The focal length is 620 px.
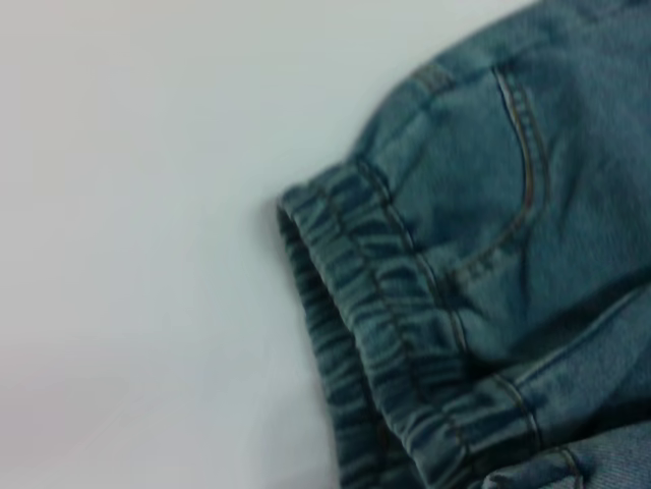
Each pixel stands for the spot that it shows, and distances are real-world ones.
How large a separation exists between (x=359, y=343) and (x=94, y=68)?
7.73 inches

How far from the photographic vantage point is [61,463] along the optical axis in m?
0.259

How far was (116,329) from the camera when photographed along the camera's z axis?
275mm

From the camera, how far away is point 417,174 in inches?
11.05

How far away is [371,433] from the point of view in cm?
25.2

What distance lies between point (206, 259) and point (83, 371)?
0.233ft

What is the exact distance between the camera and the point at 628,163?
0.277 m

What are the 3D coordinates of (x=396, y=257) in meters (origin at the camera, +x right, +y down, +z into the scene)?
(0.033, 0.004, 0.267)

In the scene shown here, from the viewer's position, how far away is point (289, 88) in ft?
0.998

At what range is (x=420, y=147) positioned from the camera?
0.933 ft

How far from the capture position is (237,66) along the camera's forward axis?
31.1cm

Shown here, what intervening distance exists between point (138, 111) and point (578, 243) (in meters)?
0.215

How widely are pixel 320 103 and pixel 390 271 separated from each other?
0.304ft

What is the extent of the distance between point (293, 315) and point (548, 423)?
0.110m

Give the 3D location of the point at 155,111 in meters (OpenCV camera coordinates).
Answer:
(-0.081, -0.067, 0.307)

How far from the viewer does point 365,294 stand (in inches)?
10.16

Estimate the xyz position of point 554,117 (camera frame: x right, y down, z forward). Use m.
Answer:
(0.109, -0.060, 0.290)

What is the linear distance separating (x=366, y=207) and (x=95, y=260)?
0.415ft
